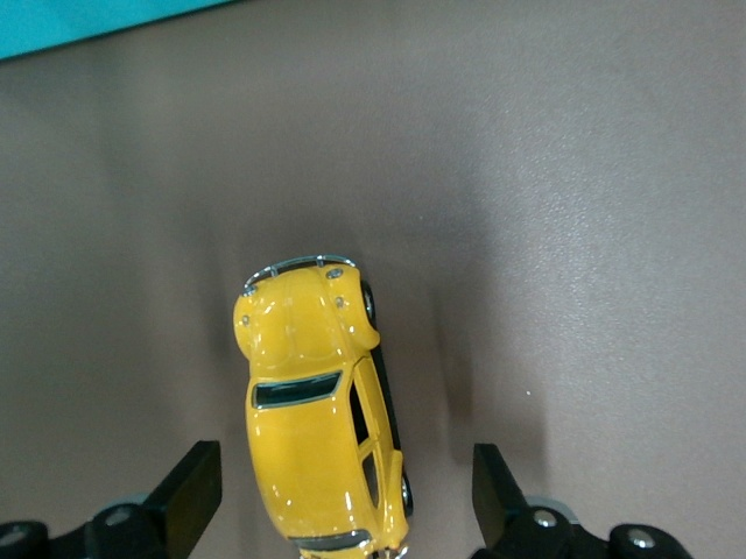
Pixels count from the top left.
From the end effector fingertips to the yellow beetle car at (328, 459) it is 4 cm.
